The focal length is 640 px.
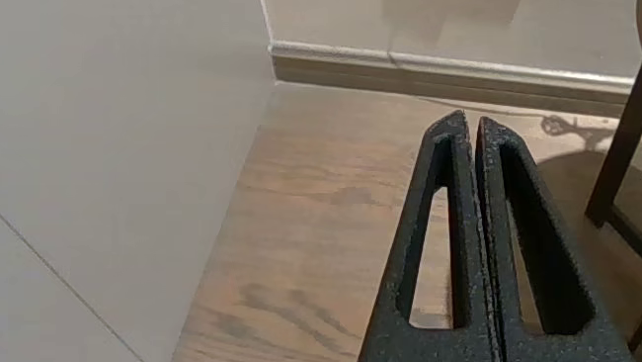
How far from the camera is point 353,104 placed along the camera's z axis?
3.038 feet

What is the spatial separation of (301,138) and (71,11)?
0.422 m

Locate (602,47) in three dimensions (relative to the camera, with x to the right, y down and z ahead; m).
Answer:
(0.372, -0.175, 0.797)

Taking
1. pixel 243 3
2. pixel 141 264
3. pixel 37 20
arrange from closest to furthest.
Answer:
pixel 37 20
pixel 141 264
pixel 243 3

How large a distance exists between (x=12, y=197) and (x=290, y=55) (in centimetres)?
50.7

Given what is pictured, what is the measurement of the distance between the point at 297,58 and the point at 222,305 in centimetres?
36.1

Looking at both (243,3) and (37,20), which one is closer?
(37,20)

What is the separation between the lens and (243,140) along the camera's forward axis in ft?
2.816

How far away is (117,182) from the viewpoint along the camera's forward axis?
23.58 inches

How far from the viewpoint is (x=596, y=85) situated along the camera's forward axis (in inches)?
32.98

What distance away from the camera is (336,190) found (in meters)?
0.845

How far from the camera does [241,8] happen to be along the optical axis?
80.3 cm

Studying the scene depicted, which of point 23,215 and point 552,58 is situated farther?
point 552,58

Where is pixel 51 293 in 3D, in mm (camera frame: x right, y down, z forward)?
(-205, 86, 534)

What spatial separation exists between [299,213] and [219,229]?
0.099 metres

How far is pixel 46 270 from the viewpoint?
526mm

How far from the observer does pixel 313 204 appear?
83.5 cm

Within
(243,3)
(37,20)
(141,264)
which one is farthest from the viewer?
(243,3)

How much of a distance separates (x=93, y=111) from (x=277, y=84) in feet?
1.407

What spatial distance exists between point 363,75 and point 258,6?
0.578 feet

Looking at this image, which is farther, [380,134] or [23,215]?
[380,134]

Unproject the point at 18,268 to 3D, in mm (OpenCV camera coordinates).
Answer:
(-213, 62, 496)

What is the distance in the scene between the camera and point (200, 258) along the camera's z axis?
77.8cm
